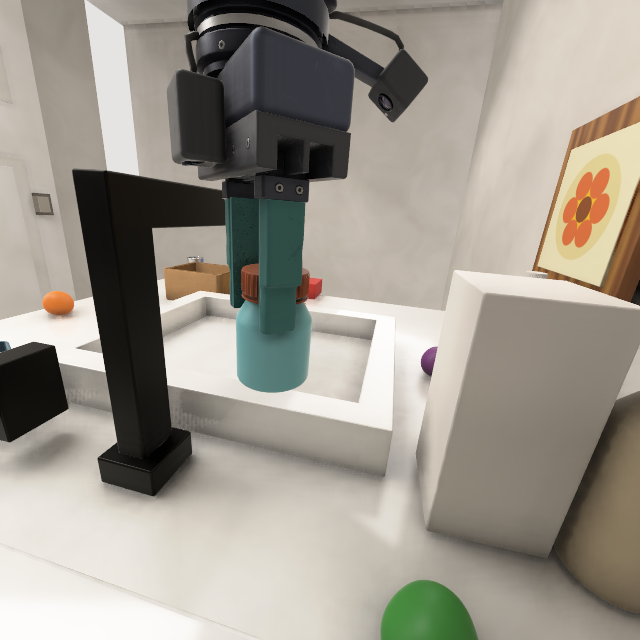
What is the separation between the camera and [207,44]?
0.14 meters

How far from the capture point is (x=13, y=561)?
0.11 meters

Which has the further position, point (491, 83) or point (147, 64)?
point (147, 64)

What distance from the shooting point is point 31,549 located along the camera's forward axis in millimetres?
242

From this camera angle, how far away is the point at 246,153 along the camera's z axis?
0.442 ft

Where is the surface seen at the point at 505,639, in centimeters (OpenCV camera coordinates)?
(12.5, 21.5, 21.0)

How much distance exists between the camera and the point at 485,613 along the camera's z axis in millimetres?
224

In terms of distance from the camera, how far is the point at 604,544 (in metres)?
0.23

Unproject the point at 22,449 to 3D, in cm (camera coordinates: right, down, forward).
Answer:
(-32.0, 13.9, 33.6)

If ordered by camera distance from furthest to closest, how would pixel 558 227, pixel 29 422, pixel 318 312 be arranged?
pixel 558 227
pixel 318 312
pixel 29 422

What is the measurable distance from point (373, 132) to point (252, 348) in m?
2.96

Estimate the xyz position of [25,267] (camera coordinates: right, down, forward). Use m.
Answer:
(-1.962, -0.350, 2.082)

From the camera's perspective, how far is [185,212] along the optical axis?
0.30 m

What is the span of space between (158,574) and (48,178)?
2844 mm

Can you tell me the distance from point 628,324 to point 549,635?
0.22 meters

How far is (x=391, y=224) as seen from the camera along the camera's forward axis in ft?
9.24

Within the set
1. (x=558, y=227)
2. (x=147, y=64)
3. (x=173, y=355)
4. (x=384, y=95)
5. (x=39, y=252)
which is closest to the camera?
(x=384, y=95)

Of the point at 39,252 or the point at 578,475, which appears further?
the point at 39,252

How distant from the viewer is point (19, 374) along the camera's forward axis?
30.3 cm

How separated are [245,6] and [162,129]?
12.143 ft

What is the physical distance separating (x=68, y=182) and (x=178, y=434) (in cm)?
307.5

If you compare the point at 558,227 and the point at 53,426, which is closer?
the point at 53,426

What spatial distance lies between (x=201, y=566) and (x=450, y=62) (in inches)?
126.74
